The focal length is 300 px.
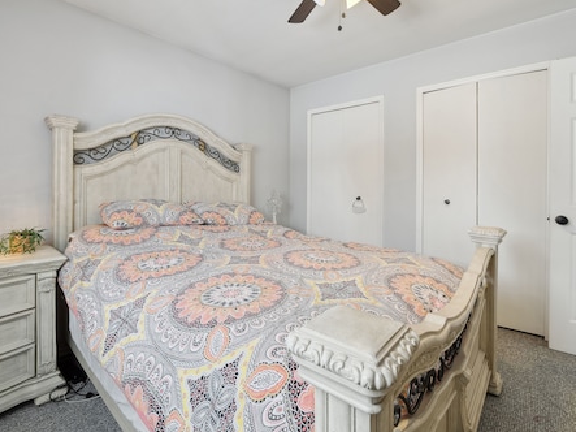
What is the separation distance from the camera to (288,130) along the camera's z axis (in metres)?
3.87

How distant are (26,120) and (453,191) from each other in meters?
3.38

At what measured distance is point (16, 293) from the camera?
1.60 metres

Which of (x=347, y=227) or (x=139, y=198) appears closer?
(x=139, y=198)

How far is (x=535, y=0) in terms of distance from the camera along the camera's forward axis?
198cm

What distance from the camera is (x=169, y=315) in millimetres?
1035

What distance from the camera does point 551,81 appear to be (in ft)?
6.99

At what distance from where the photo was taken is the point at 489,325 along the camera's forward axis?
5.65ft

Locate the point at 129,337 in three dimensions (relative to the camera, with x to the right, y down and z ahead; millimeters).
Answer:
(-570, 427, 1106)

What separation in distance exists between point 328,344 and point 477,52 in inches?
119

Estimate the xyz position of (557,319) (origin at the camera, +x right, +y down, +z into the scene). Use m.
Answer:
(1.93, 0.73, 2.25)

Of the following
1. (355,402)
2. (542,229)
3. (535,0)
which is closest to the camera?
(355,402)

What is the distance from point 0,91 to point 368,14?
2.57 meters

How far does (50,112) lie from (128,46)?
836 millimetres

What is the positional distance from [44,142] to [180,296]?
1.78 m

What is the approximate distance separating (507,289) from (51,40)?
13.1ft

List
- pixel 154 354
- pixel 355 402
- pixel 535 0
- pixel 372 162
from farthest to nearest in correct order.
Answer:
pixel 372 162 > pixel 535 0 > pixel 154 354 > pixel 355 402

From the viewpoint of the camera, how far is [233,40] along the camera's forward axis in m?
2.55

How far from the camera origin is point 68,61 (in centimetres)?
209

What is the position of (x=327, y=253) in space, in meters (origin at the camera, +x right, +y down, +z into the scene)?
(0.22, 0.20, 1.74)

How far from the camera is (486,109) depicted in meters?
2.51

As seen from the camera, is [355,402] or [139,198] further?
[139,198]

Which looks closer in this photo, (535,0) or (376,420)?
(376,420)
